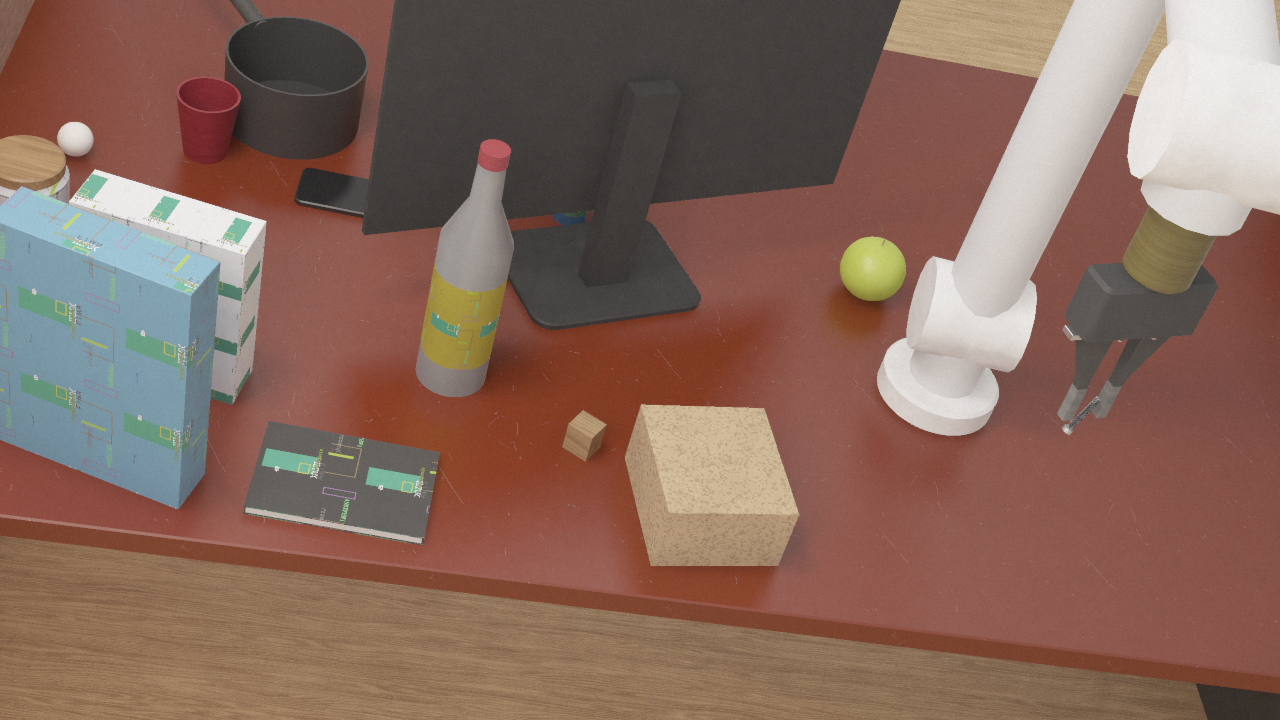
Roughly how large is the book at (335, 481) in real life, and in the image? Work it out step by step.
Real span ≈ 17.4 cm
Opposite edges: (255, 467), (430, 498)
Span in the image = sqrt((430 - 255)^2 + (498 - 467)^2) = 178 px
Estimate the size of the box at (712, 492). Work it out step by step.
Real span ≈ 16.7 cm
Opposite edges: (712, 407), (712, 565)
Span in the image = 565 - 407 = 158 px
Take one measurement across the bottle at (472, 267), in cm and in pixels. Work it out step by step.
Real span ≈ 7.3 cm
Opposite edges: (435, 260), (507, 275)
Span in the image = sqrt((507 - 435)^2 + (275 - 260)^2) = 74 px
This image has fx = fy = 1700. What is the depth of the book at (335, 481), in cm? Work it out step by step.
Depth = focal length * real span / span in the image = 1700 * 17.4 / 178 = 166.2 cm
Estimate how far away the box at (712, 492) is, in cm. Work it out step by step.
Depth = focal length * real span / span in the image = 1700 * 16.7 / 158 = 179.7 cm
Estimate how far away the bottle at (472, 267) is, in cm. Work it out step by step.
Depth = focal length * real span / span in the image = 1700 * 7.3 / 74 = 167.7 cm
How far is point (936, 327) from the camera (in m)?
1.862
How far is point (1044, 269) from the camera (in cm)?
223.5
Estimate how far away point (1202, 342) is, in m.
2.192
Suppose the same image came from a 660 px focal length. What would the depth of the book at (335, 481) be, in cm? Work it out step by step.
Depth = focal length * real span / span in the image = 660 * 17.4 / 178 = 64.5 cm
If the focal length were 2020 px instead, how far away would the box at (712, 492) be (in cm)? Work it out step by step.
Depth = focal length * real span / span in the image = 2020 * 16.7 / 158 = 213.5 cm
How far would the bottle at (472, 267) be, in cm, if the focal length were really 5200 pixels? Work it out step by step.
Depth = focal length * real span / span in the image = 5200 * 7.3 / 74 = 513.0 cm
